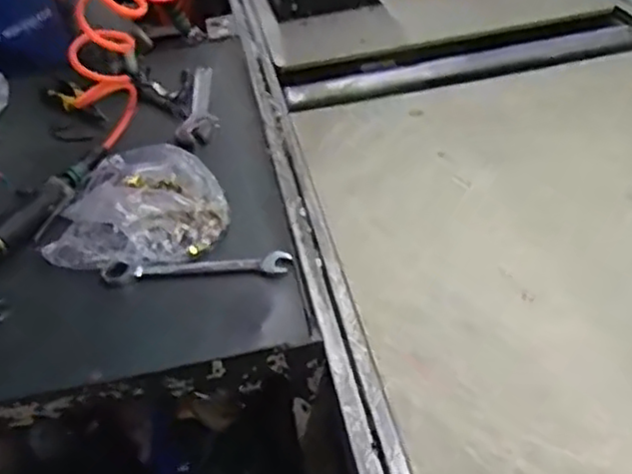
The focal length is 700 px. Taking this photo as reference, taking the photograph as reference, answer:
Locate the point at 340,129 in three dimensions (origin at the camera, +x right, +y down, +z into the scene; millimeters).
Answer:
(36, -156, 1013)

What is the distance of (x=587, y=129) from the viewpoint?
0.924 meters

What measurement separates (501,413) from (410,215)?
28.3cm

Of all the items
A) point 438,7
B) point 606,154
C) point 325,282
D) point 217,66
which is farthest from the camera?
point 438,7

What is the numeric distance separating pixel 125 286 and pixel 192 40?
2.011ft

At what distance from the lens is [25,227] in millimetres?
819

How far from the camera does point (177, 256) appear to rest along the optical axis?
769 millimetres

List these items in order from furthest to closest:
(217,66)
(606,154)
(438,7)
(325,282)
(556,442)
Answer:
(438,7) > (217,66) > (606,154) > (325,282) > (556,442)

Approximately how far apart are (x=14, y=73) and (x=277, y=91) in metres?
0.420

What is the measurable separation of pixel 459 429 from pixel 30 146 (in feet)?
2.633

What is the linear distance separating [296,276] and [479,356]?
0.207m

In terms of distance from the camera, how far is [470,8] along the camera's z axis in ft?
4.237

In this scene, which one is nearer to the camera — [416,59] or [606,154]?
[606,154]

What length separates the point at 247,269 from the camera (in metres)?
0.743

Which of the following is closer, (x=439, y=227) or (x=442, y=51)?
(x=439, y=227)

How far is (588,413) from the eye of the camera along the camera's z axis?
583mm

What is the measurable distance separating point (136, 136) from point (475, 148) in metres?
0.477

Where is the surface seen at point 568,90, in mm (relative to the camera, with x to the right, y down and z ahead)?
(359, -209, 1008)

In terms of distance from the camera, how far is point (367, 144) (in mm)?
963

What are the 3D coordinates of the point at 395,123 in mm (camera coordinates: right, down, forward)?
(114, -162, 1004)

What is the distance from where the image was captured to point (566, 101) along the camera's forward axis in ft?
3.225

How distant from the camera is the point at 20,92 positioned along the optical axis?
1093mm

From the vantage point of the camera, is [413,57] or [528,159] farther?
[413,57]
